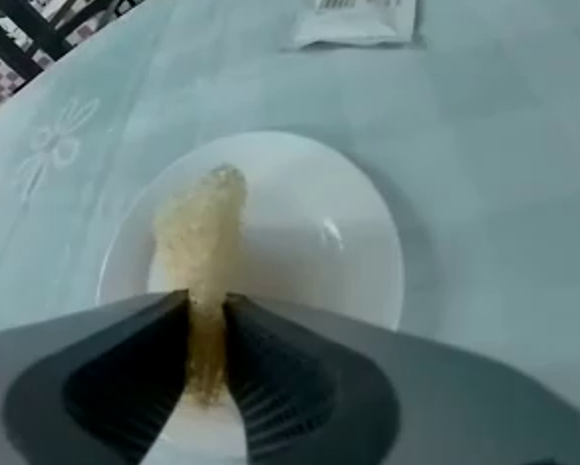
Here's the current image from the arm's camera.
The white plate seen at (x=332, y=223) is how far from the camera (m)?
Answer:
roughly 0.139 m
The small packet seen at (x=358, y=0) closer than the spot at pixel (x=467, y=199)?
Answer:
no
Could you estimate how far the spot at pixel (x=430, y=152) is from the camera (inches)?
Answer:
roughly 5.5 in
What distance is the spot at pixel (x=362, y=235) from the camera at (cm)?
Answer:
roughly 13.0 cm
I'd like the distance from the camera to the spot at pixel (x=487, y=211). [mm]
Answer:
roughly 123 mm
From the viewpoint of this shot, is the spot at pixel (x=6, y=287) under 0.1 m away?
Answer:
no
